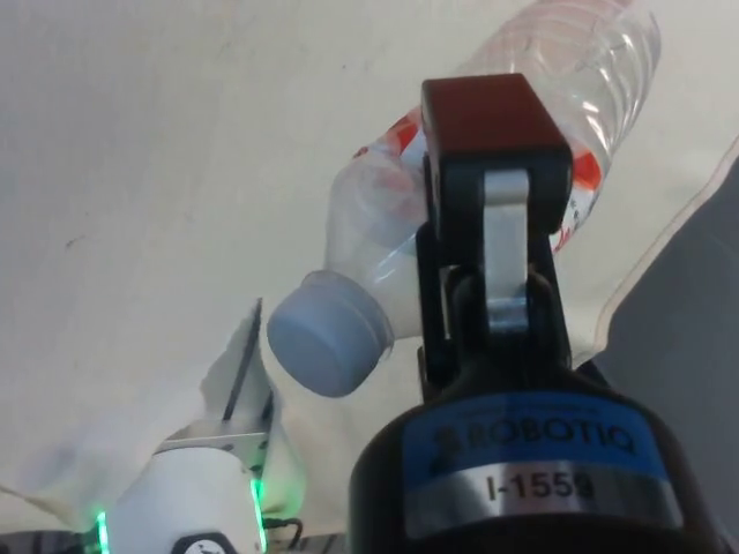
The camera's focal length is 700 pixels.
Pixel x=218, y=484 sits 26 inches from the camera.
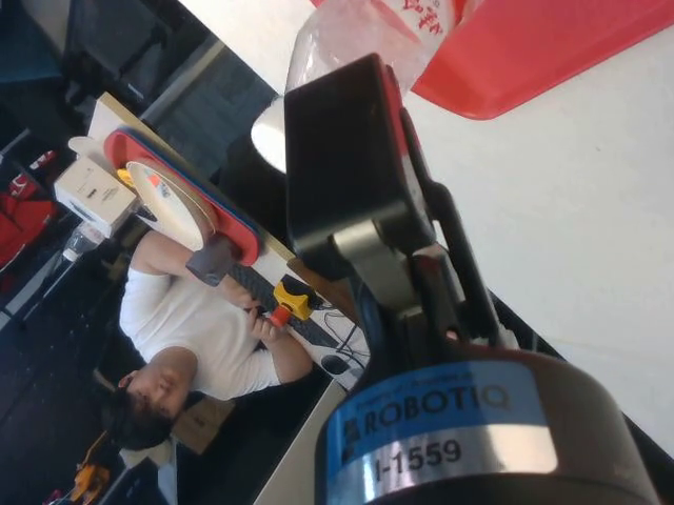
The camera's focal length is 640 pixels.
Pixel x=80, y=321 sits 167 inches from the camera.
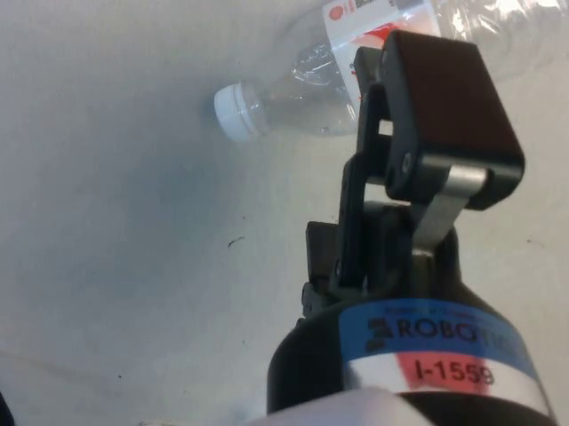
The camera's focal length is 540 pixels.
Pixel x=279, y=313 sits 18 inches from the camera.
